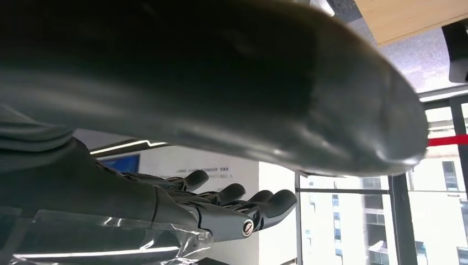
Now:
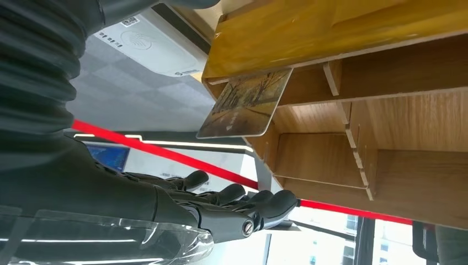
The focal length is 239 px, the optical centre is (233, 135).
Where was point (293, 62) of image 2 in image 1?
out of view
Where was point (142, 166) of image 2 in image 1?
[156, 168]
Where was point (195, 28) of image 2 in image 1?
out of view
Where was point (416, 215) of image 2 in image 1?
out of view
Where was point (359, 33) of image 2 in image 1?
out of view
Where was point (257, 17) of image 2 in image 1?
out of view
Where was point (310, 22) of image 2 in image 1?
out of view
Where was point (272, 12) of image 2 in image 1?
out of view
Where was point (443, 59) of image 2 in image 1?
out of view
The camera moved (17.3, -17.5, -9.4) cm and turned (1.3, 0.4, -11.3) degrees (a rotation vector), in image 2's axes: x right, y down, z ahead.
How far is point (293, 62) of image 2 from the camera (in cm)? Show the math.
Match in image 1: out of view, so can't triangulate
Depth ≈ 14.2 cm
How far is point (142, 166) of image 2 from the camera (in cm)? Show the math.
Match in image 1: (156, 168)
Lens distortion: small
Corrected for the turn = (156, 168) rotated by (-1.3, -0.4, 11.3) degrees = (148, 158)
Disparity in y = 158 − 166 = -8 px, too small to triangulate
Depth ≈ 478.3 cm
